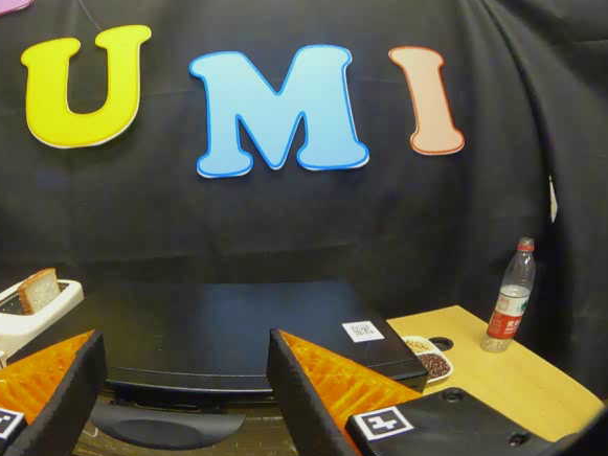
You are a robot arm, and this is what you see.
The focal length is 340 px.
> Can you tell if the dark handle located at 165,425 is closer to the camera than the black toaster oven located at 229,338?
Yes
> What distance is pixel 460,84 from the camera at, in cm? Leave out the unit.
76.1
> So how far away from us is the white pop-up toaster located at 20,315 in this picture, in cm? Leave out the unit.
30.9
> Depth estimate for pixel 295,2, please. I need it in cm. Leave out the unit.
65.1
> Guess how far pixel 188,447 is from the lens. I need it in cm. Leave out the unit.
15.7
> Estimate depth: pixel 181,185. I need it in cm. Leave out the unit.
63.4
> Q: distance between the white pop-up toaster located at 20,315 and the black toaster oven located at 229,338, in cm? Leave out the unit.
28.6
> What is the depth value of pixel 341,180, in cm? Leave out the unit.
70.8
